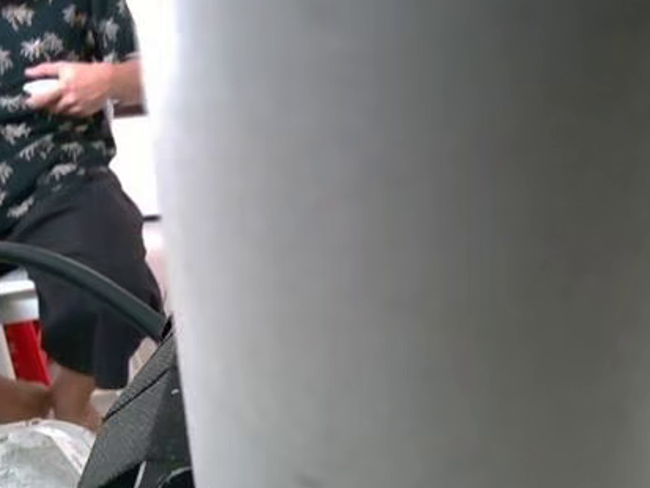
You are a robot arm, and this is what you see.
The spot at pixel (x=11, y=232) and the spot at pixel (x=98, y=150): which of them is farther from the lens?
The spot at pixel (x=98, y=150) is the more distant one.
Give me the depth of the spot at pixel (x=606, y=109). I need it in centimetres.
It's roughly 4.4 cm from the lens.
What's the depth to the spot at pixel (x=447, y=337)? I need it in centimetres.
5.2 cm, roughly.
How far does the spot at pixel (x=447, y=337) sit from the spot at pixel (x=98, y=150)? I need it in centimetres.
About 133.0 cm, straight-line.
